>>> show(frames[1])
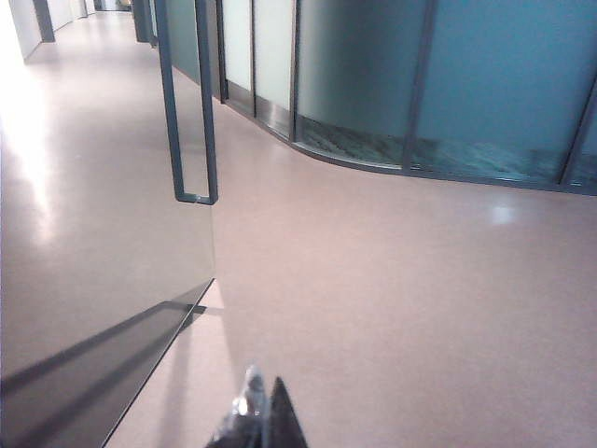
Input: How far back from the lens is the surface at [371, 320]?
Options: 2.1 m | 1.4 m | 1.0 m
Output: 1.4 m
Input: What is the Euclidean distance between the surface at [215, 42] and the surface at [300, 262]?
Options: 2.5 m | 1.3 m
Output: 2.5 m
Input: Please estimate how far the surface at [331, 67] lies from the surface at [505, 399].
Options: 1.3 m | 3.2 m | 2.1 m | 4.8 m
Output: 2.1 m
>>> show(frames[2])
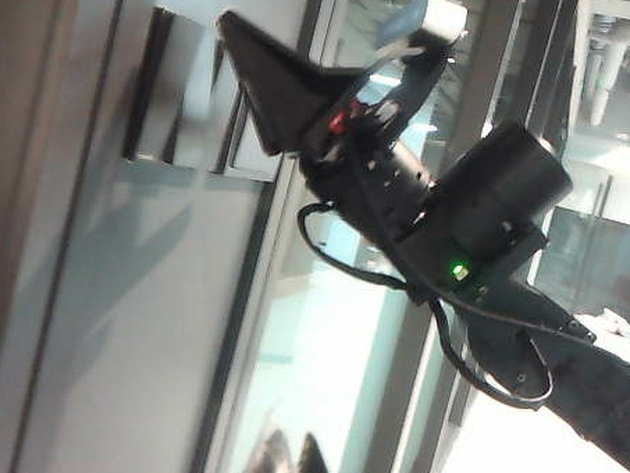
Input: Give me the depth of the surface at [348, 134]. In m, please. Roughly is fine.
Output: 0.3 m
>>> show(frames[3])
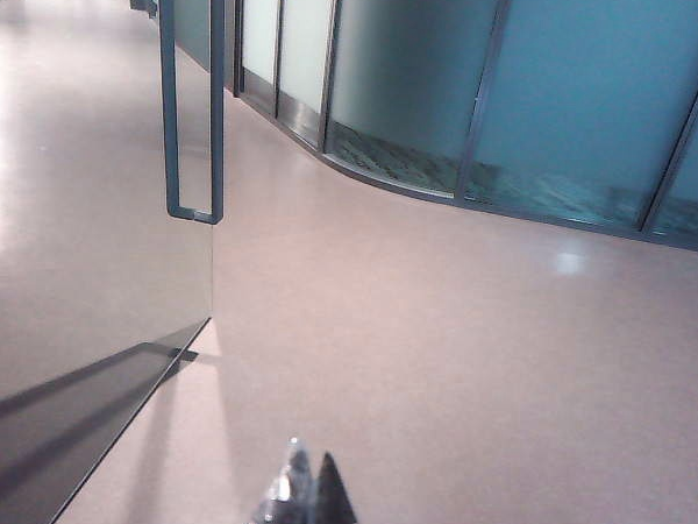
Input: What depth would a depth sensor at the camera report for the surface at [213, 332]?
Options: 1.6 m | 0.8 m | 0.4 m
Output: 1.6 m
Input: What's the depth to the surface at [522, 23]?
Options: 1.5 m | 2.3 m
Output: 2.3 m
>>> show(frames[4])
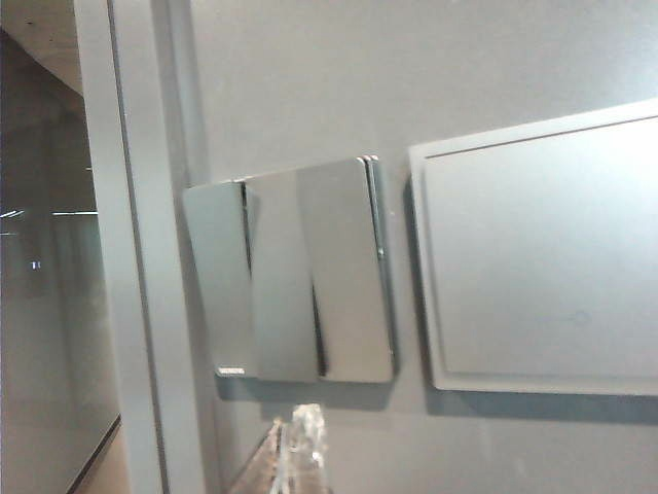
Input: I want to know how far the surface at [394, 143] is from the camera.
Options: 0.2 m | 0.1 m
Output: 0.2 m
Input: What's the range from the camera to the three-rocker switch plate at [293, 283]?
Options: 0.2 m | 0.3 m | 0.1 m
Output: 0.2 m
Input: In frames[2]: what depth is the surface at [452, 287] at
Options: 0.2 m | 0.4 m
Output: 0.4 m
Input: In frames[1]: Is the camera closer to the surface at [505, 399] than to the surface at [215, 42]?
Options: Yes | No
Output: Yes
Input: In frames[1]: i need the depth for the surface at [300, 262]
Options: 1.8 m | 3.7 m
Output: 1.8 m
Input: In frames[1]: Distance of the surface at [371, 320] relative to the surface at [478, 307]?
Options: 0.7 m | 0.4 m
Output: 0.4 m
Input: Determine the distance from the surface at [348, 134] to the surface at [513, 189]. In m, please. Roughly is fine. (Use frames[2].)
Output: 0.1 m
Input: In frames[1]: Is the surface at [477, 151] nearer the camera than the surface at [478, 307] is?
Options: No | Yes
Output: No
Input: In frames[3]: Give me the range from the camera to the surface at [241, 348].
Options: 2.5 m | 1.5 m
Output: 1.5 m
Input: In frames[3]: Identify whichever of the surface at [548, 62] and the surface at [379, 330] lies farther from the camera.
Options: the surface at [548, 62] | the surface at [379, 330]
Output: the surface at [548, 62]
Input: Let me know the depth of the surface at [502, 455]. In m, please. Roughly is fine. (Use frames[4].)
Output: 0.2 m
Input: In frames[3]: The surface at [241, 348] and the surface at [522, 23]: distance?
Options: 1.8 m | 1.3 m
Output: 1.8 m
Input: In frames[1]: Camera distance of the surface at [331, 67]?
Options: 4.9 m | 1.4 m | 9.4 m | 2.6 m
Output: 2.6 m
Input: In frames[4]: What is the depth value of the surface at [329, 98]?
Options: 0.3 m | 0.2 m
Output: 0.2 m
